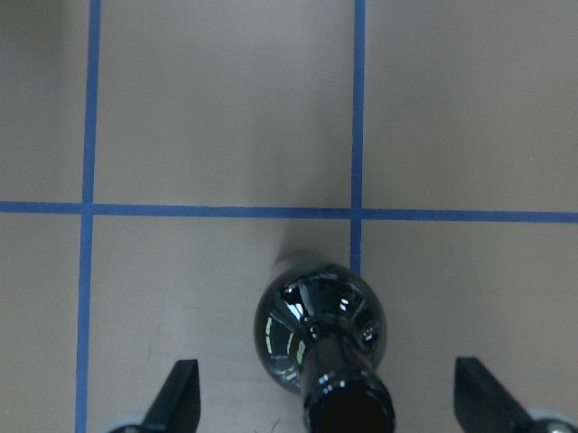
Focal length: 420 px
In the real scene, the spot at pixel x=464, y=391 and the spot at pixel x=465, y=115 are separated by 303mm, point to point.
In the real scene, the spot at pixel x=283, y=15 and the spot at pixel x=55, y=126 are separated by 227mm, point to point.
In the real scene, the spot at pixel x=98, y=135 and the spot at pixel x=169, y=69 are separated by 87mm, point to point.
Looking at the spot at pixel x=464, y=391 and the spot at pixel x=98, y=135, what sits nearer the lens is the spot at pixel x=464, y=391.
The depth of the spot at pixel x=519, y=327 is 379mm.
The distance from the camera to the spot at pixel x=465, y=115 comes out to 382mm.
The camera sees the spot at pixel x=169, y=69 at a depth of 375mm.
